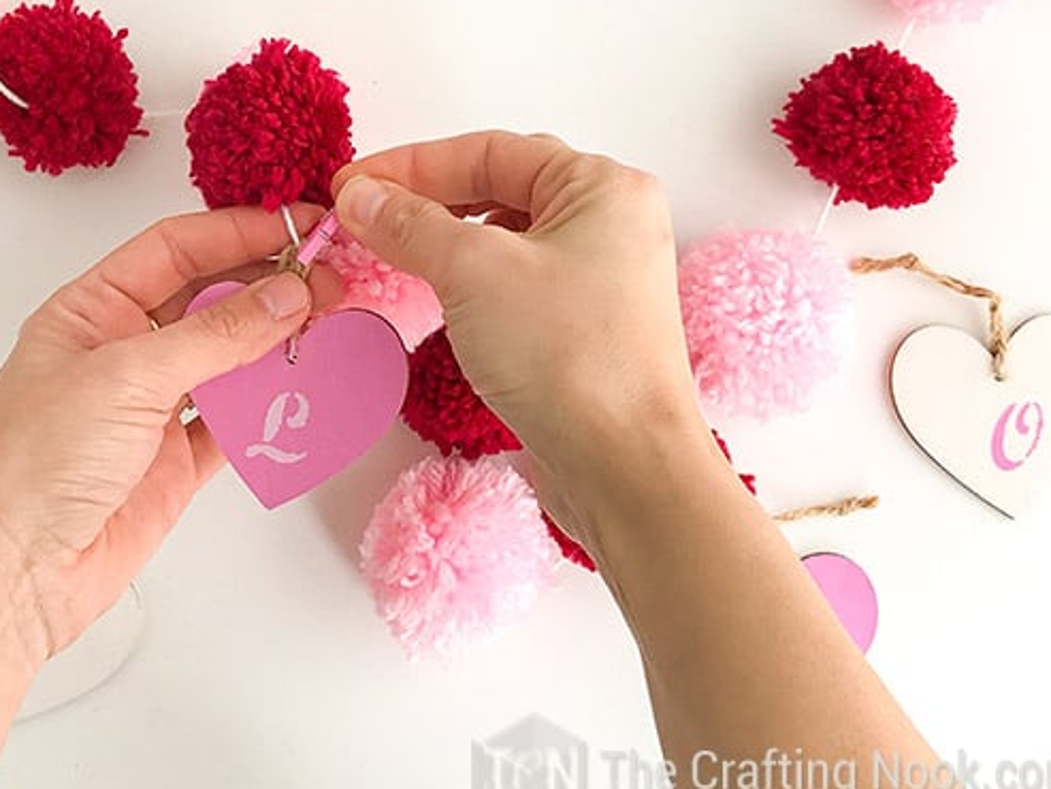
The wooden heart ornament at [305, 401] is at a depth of 56.3 centimetres.
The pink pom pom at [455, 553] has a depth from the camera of 58.3 centimetres.
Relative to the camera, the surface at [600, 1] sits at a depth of 62.5 centimetres.
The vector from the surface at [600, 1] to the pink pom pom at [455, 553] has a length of 21.1 centimetres.
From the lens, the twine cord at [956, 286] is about 62.5 centimetres away.
